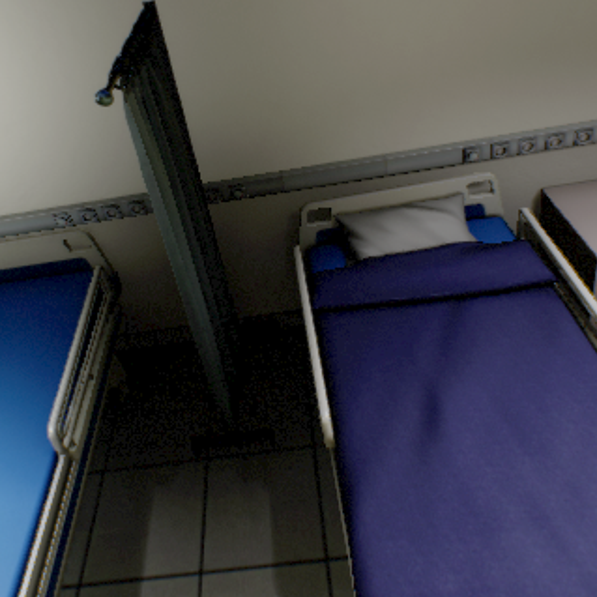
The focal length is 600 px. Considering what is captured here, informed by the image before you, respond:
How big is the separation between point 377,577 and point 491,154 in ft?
6.15

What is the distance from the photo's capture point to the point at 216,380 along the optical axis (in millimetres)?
2577

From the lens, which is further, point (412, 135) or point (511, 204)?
point (511, 204)

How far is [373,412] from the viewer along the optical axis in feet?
7.36

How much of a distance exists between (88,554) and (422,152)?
7.51 feet

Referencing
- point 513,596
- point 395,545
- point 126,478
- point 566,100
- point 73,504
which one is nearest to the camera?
point 513,596

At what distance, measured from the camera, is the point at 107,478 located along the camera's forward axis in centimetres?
294

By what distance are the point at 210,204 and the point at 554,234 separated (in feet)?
5.49

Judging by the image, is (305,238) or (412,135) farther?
(305,238)

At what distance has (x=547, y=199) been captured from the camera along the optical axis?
295 centimetres

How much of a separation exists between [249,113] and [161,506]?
70.7 inches

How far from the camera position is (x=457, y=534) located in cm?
193

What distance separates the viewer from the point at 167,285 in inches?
129

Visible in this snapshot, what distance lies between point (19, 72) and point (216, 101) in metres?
0.88

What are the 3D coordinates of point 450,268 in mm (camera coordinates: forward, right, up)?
(2606, 629, 150)

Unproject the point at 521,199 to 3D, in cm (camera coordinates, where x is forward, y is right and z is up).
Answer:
(308, 111, 53)

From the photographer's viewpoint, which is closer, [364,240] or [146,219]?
[364,240]

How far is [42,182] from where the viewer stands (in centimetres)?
280

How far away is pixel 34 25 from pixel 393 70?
1.57m

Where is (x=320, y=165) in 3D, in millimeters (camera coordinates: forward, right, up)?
(2847, 104, 657)

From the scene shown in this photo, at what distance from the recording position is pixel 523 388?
2.24m

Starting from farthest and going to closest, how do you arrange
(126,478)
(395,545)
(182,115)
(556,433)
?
1. (126,478)
2. (182,115)
3. (556,433)
4. (395,545)

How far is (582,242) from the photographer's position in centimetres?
269
